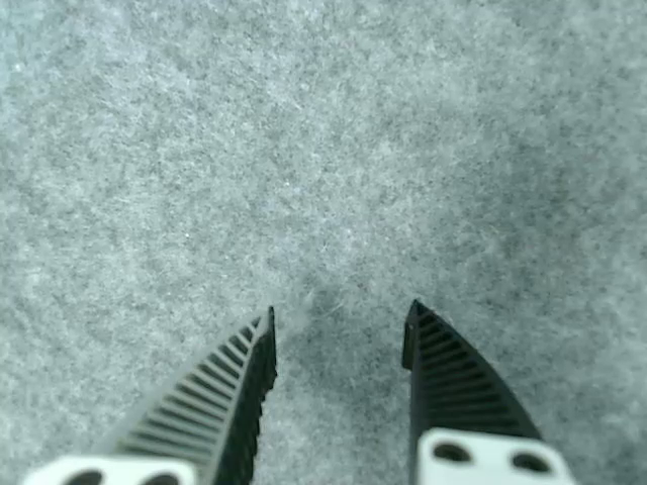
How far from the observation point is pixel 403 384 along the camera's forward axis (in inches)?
5.56

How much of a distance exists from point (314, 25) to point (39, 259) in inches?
4.35

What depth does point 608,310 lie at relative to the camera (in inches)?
5.34

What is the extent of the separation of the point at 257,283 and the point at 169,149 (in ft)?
0.160

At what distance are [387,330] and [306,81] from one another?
0.259ft

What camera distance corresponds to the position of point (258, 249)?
13.9 centimetres

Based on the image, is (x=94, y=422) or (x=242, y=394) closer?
(x=242, y=394)

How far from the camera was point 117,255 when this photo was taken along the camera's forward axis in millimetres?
141

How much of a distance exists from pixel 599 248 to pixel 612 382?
41mm

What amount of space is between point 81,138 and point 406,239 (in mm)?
104

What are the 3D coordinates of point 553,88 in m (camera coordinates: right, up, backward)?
(0.067, 0.045, -0.132)

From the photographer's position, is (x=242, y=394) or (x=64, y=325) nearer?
(x=242, y=394)

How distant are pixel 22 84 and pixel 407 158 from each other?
0.120 meters

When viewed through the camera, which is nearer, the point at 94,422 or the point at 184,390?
the point at 184,390

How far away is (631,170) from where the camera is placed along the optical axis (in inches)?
5.24

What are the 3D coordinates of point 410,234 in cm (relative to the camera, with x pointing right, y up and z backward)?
(2.7, 0.3, -13.7)

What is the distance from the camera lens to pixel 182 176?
139 millimetres

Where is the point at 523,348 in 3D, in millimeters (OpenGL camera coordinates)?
(61, -31, -138)

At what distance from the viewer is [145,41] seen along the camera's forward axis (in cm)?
13.6

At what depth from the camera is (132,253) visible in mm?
141

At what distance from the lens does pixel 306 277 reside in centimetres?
13.9
